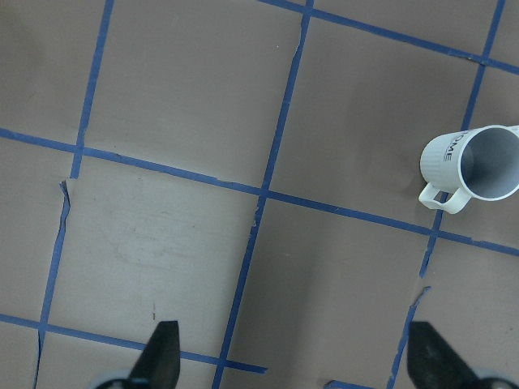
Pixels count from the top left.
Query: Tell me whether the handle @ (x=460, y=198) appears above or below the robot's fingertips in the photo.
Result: above
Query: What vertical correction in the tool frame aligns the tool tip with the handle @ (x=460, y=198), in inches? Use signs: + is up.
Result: 1.1
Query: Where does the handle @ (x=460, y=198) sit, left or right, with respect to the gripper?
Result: right
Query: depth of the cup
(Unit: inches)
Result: 19.7
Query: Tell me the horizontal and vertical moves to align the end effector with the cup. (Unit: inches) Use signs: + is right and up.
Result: 10.6, 2.5
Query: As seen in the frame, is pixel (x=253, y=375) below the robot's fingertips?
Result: yes
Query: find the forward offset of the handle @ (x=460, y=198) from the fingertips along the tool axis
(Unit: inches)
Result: 10.3
